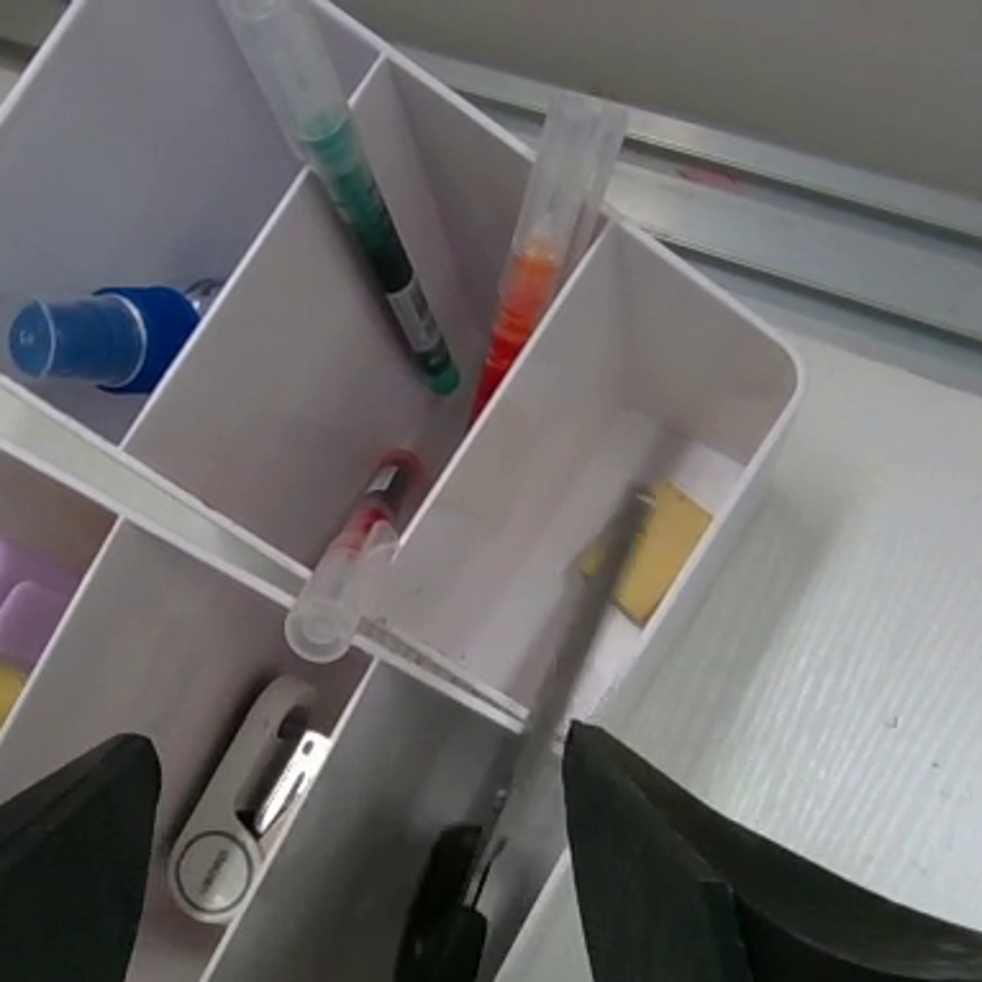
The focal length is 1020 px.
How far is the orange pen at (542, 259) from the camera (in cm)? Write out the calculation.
Real size ≈ 1.2 cm
Edges: (512, 251), (571, 268)
Apparent size = √((571 − 512)² + (268 − 251)²) = 61 px
Distance from the camera = focal length × real size / apparent size = 1020 × 1.2 / 61 = 20.1 cm
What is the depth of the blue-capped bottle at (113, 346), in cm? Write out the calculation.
Real size ≈ 2.0 cm
Edges: (109, 291), (117, 393)
Apparent size = √((117 − 109)² + (393 − 291)²) = 102 px
Distance from the camera = focal length × real size / apparent size = 1020 × 2.0 / 102 = 20.0 cm
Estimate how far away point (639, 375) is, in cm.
25.6
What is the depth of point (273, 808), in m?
0.26
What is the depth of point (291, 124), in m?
0.18
